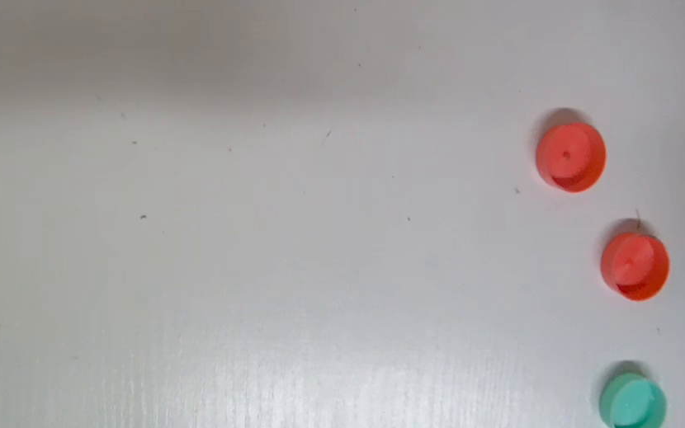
- Where along the depth axis is point (291,47), counting from the camera in centimeters? No need to be exact. Don't use digits.
- Twenty centimetres.
- Which is farther away in this picture, point (285,11) or point (466,347)?
- Point (466,347).
- What's the range from the camera to point (559,102) in centimeters? No need to be exact. Don't use digits.
- Twenty-three centimetres.
- Camera distance of point (334,74) in centimeters? No need to be exact. Don't use digits.
- Twenty-one centimetres.
